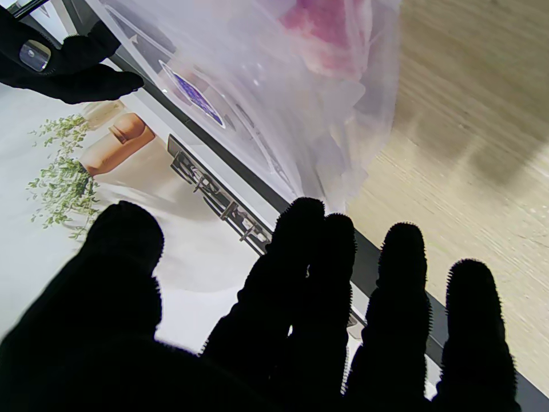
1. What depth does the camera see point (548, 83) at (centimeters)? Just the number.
9.4
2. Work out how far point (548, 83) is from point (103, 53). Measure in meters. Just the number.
0.254
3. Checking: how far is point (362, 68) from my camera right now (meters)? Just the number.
0.137
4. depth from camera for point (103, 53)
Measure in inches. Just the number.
8.8
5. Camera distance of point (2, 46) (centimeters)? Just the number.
17.4
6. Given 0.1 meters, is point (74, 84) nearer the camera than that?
no
